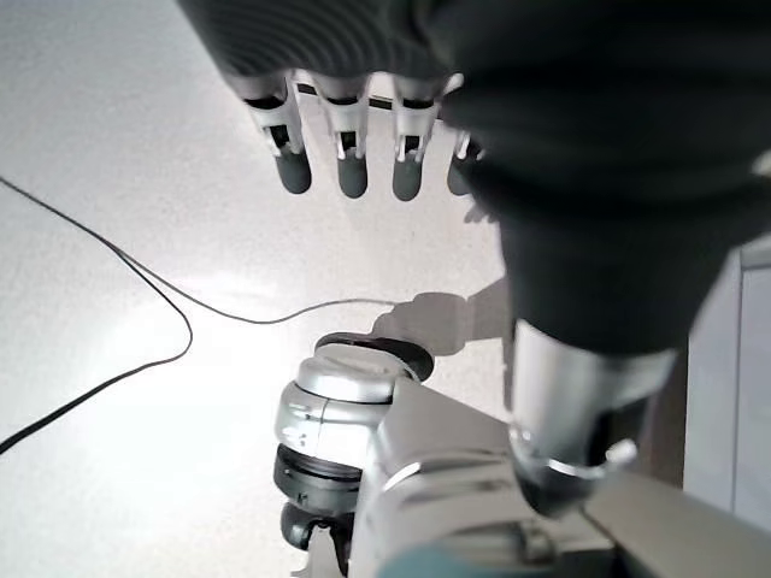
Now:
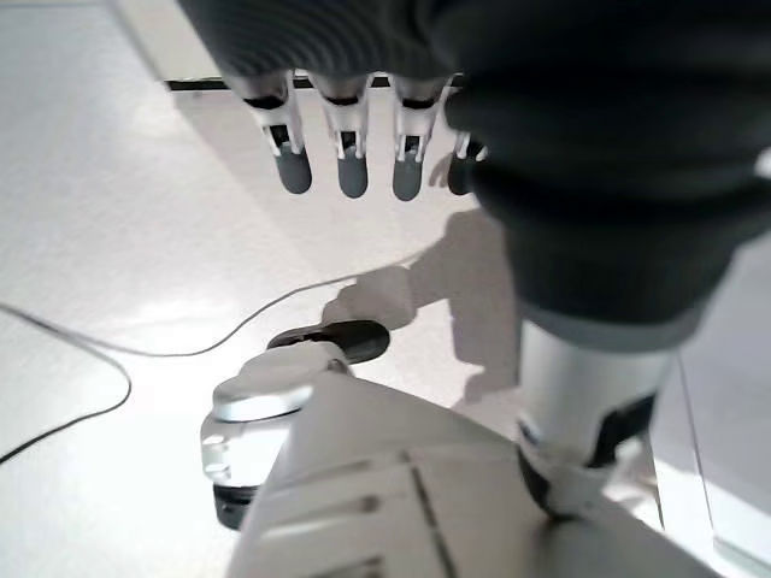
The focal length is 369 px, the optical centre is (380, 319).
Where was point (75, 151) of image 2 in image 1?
[205, 126]
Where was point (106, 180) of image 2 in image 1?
[224, 157]
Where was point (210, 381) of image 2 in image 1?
[259, 357]
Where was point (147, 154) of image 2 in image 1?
[264, 144]
